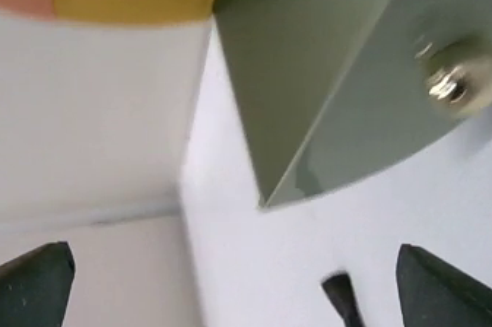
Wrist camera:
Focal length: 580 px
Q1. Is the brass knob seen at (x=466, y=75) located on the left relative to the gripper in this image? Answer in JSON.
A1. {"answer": false}

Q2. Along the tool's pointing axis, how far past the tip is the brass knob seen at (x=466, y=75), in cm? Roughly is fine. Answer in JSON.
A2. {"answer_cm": 5}

